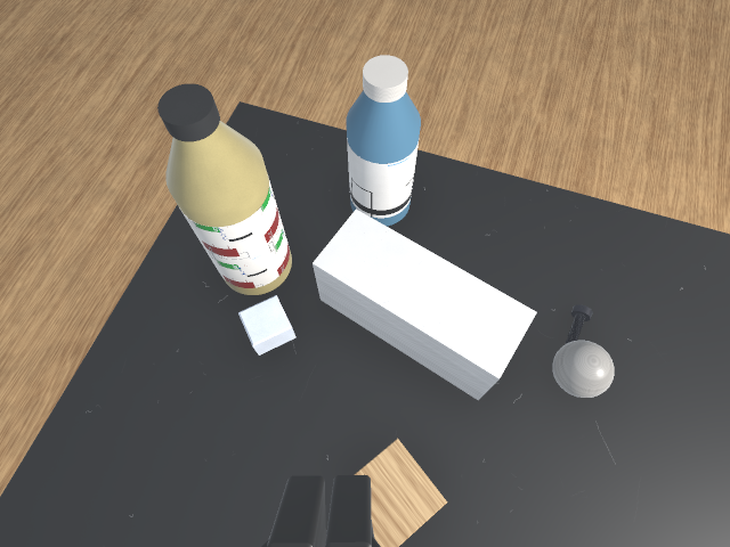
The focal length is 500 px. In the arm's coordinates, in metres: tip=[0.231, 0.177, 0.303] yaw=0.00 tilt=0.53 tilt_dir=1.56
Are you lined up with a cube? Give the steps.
Cube: pixel (399, 495)
Where the gripper would land: (354, 512)
Error right in the picture ≈ 0.029 m
Error up in the picture ≈ 0.009 m
Picture right, in the arm's axes = (cos(yaw), sin(yaw)) = (cos(0.00), sin(0.00)) = (1.000, 0.000)
Picture up, in the arm's axes = (-sin(yaw), cos(yaw)) = (0.000, 1.000)
Move = error right · picture right + error up · picture up = 0.029 · (1.000, 0.000) + 0.009 · (0.000, 1.000) = (0.029, 0.009) m
New position = tip + move = (0.231, 0.177) + (0.029, 0.009) = (0.260, 0.186) m
Length of the move = √(0.029² + 0.009²) = 0.030 m
Lined up (within 0.02 m)? 0.030 ≥ 0.02, so no
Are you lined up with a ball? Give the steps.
Ball: pixel (583, 368)
Where the gripper would land: (354, 512)
Error right in the picture ≈ 0.165 m
Error up in the picture ≈ 0.090 m
Picture right, in the arm's axes = (cos(yaw), sin(yaw)) = (cos(0.00), sin(0.00)) = (1.000, 0.000)
Picture up, in the arm's axes = (-sin(yaw), cos(yaw)) = (0.000, 1.000)
Move = error right · picture right + error up · picture up = 0.165 · (1.000, 0.000) + 0.090 · (0.000, 1.000) = (0.165, 0.090) m
New position = tip + move = (0.231, 0.177) + (0.165, 0.090) = (0.396, 0.267) m
Length of the move = √(0.165² + 0.090²) = 0.188 m
Lined up (within 0.02 m)? 0.188 ≥ 0.02, so no
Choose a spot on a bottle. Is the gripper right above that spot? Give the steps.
Bottle: pixel (224, 193)
Where the gripper would land: (354, 512)
Error right in the picture ≈ -0.075 m
Error up in the picture ≈ 0.176 m
Picture right, in the arm's axes = (cos(yaw), sin(yaw)) = (cos(0.00), sin(0.00)) = (1.000, 0.000)
Picture up, in the arm's axes = (-sin(yaw), cos(yaw)) = (0.000, 1.000)
Move = error right · picture right + error up · picture up = -0.075 · (1.000, 0.000) + 0.176 · (0.000, 1.000) = (-0.075, 0.176) m
New position = tip + move = (0.231, 0.177) + (-0.075, 0.176) = (0.156, 0.353) m
Length of the move = √((-0.075)² + 0.176²) = 0.191 m
Lined up (within 0.02 m)? 0.191 ≥ 0.02, so no
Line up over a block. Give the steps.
Block: pixel (421, 303)
Where the gripper would land: (354, 512)
Error right in the picture ≈ 0.049 m
Error up in the picture ≈ 0.131 m
Picture right, in the arm's axes = (cos(yaw), sin(yaw)) = (cos(0.00), sin(0.00)) = (1.000, 0.000)
Picture up, in the arm's axes = (-sin(yaw), cos(yaw)) = (0.000, 1.000)
Move = error right · picture right + error up · picture up = 0.049 · (1.000, 0.000) + 0.131 · (0.000, 1.000) = (0.049, 0.131) m
New position = tip + move = (0.231, 0.177) + (0.049, 0.131) = (0.280, 0.308) m
Length of the move = √(0.049² + 0.131²) = 0.140 m
Lined up to begin with (within 0.02 m)? 0.140 ≥ 0.02, so no
